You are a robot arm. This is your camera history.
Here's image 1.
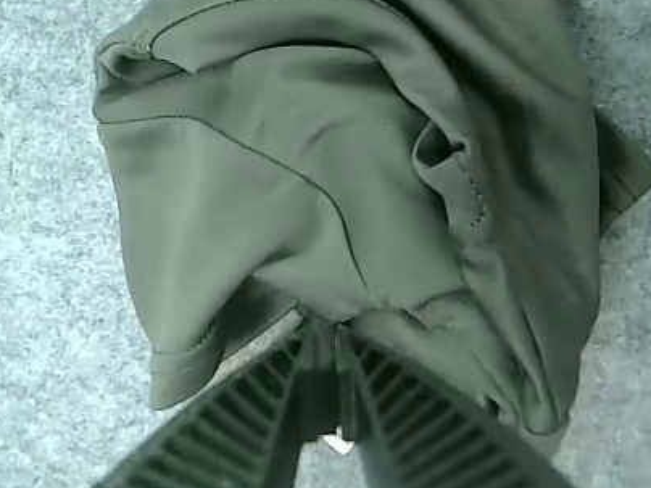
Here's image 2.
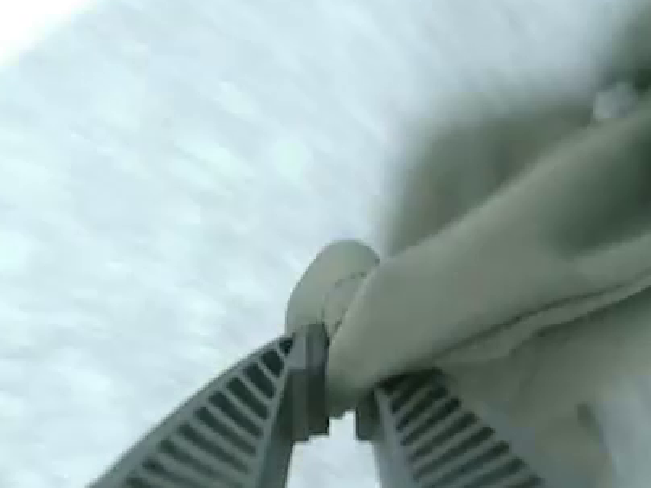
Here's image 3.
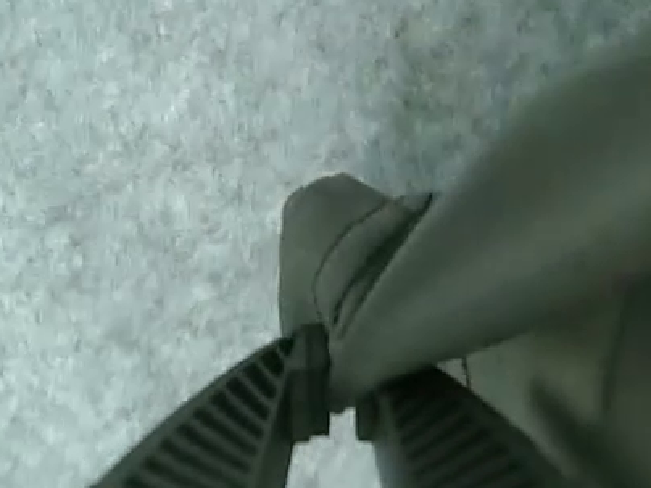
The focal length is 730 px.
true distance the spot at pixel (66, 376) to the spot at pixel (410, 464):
6.3in
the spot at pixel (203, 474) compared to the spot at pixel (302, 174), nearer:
the spot at pixel (203, 474)
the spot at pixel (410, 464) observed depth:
3.9in
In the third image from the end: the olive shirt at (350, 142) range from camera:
8.1in
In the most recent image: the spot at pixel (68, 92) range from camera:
9.0in
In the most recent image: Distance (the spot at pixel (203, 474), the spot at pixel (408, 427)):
1.2in
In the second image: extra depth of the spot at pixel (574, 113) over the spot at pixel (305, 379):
8.3in
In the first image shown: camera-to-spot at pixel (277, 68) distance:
8.4in
